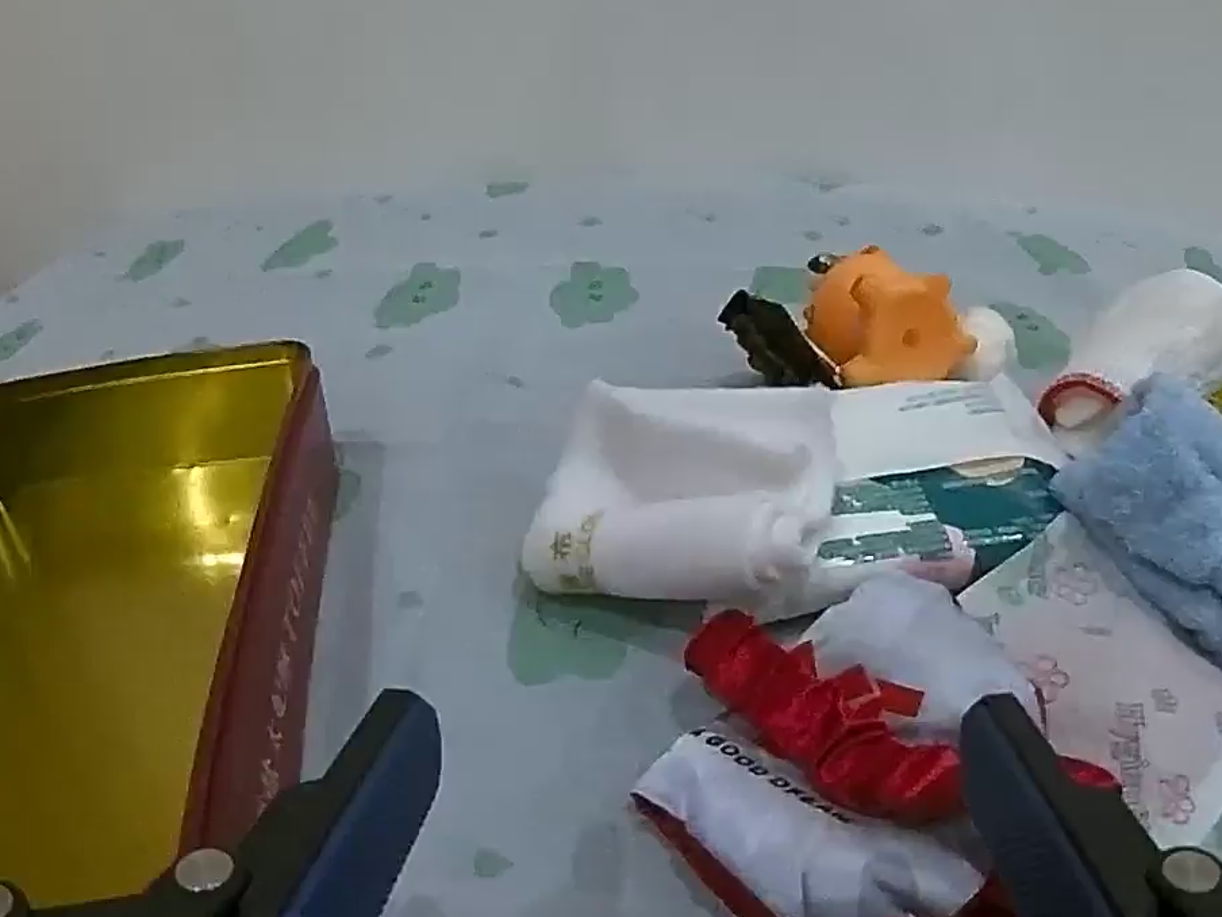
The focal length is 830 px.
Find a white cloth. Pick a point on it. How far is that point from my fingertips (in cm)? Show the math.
Where the fingertips would meet: pixel (695, 683), depth ≈ 13.1 cm
White cloth: pixel (677, 491), depth ≈ 22.5 cm
Ahead = object depth - fingertip depth = 22.5 - 13.1 = 9.4 cm
Right of the fingertips ≈ -0.5 cm
Down from the fingertips ≈ -2.8 cm
Total distance = √(ahead² + right² + down²) = √(9.4² + (-0.5)² + (-2.8)²) = 9.8 cm
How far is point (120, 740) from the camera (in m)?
0.186
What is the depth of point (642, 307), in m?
0.393
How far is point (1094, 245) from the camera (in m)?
0.481
